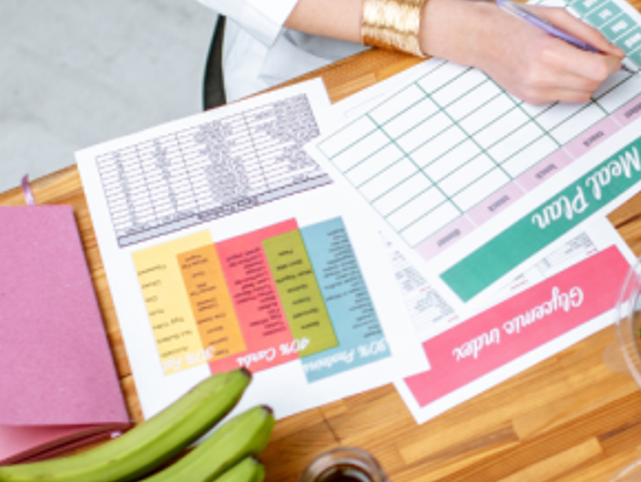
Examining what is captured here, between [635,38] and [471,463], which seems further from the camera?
[635,38]

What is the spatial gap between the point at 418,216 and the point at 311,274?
131 millimetres

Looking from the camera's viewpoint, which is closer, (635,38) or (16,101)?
(635,38)

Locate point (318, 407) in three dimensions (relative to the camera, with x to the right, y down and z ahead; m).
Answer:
(0.00, 0.17, 1.13)

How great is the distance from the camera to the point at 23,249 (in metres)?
1.26

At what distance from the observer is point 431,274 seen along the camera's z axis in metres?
1.18

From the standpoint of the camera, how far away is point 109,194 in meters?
1.32

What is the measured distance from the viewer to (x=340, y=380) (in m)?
1.14

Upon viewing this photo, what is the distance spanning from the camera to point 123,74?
278 cm

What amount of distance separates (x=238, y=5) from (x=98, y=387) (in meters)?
0.53

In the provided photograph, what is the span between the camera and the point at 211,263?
4.07ft

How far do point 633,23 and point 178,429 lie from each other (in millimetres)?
717

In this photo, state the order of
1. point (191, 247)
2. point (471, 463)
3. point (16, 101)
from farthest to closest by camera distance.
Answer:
point (16, 101)
point (191, 247)
point (471, 463)

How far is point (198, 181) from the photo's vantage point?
1.30m

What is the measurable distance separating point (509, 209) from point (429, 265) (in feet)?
0.36

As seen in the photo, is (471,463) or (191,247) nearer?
(471,463)

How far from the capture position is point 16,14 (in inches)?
115

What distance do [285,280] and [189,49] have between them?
1.68 metres

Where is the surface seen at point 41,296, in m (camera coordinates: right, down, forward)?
(-0.29, 0.06, 1.23)

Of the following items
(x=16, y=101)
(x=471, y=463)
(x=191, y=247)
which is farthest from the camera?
(x=16, y=101)

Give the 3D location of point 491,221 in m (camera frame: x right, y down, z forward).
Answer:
(0.19, -0.02, 1.19)

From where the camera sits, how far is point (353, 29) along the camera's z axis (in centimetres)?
138

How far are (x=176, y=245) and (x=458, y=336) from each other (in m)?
0.34
